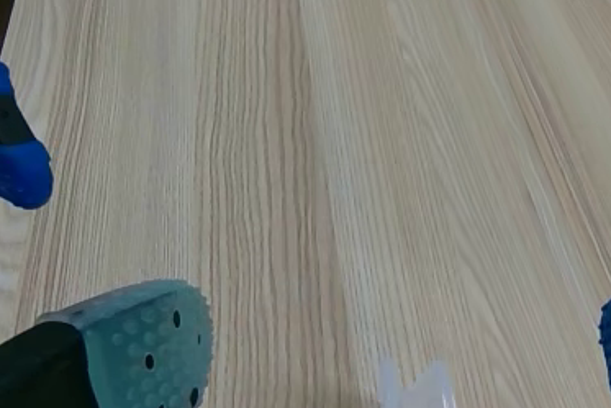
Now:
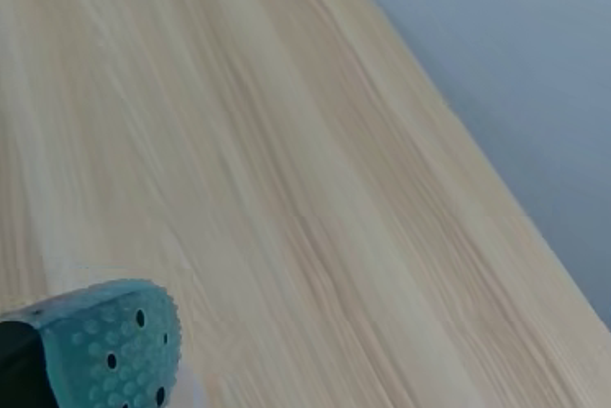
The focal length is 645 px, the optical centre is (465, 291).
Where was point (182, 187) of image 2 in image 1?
[486, 226]
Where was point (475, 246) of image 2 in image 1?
out of view
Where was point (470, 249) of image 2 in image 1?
out of view
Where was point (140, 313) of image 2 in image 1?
on the gripper
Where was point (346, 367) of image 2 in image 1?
out of view
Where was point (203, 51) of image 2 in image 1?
[507, 67]
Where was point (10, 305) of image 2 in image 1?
[310, 353]
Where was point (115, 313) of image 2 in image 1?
on the gripper
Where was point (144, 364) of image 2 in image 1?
on the gripper
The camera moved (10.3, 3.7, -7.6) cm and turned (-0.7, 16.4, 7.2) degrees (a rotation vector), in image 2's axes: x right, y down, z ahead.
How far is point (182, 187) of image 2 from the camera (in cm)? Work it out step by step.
In image 1: (486, 226)
Lens distortion: small
Corrected for the turn = (486, 226) rotated by (0.7, -16.4, -7.2) degrees = (289, 225)
Disparity in x = 289 − 182 = 107 px
Pixels from centre = 289 − 465 = -176 px
Depth = (focal length × move right − pixels from centre × move ahead) ÷ disparity = (645 × 10.3 − (-176) × (-7.6)) ÷ 107 = (6643.5 − 1337.6) ÷ 107 = 5305.9 ÷ 107 = 49.6 cm
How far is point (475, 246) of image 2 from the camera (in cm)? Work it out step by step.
In image 1: out of view, so can't triangulate
Estimated depth ≈ 55.9 cm
